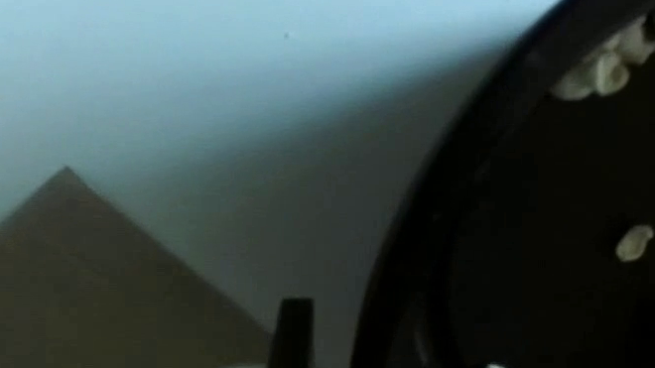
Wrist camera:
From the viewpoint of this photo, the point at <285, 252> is 16.6 cm away.
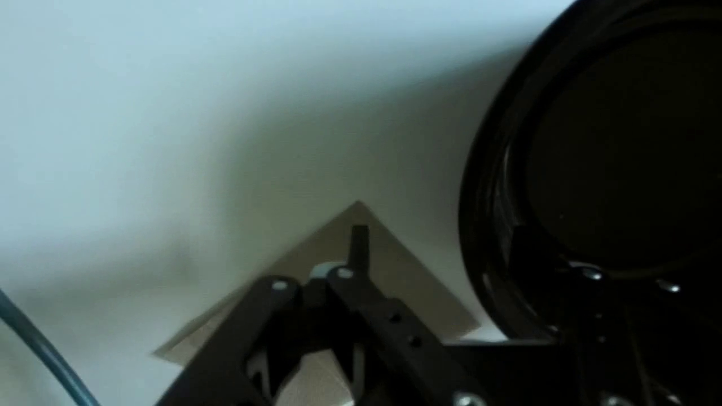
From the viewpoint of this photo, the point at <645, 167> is 17.8 cm away.
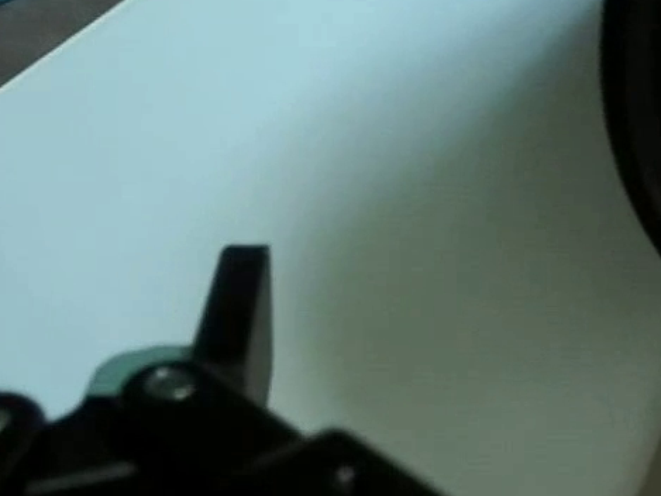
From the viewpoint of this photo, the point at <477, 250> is 29.9 cm away.
